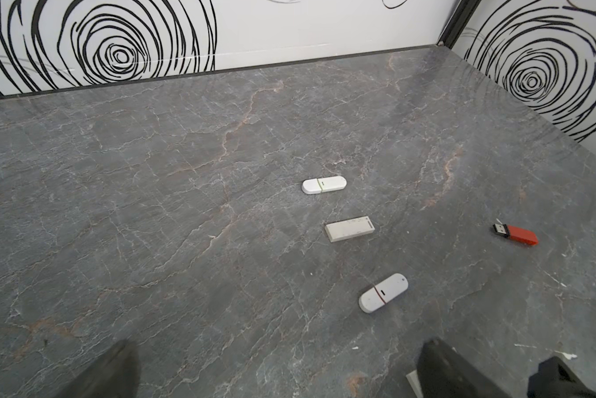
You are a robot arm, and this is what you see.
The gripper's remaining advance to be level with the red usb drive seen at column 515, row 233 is 0.246 metres.
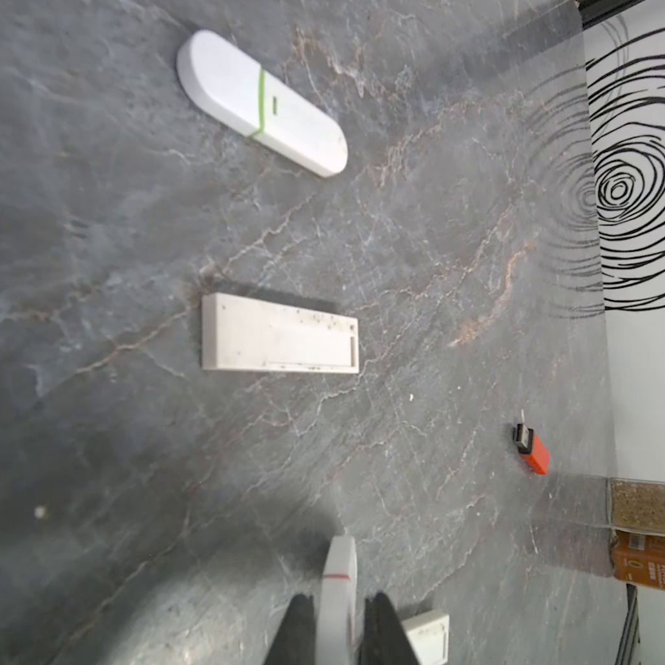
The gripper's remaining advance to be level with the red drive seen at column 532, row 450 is 0.164 metres.
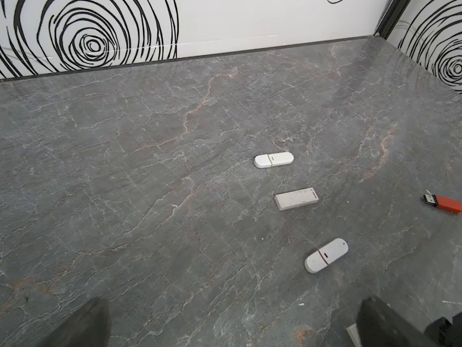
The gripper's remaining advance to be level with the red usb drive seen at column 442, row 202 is 0.246 metres.
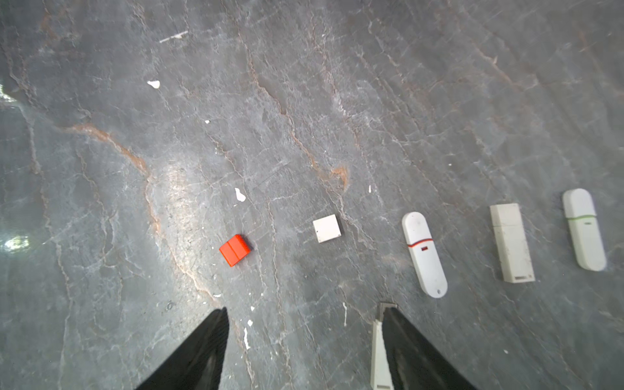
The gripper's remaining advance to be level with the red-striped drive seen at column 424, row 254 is 0.066 metres.
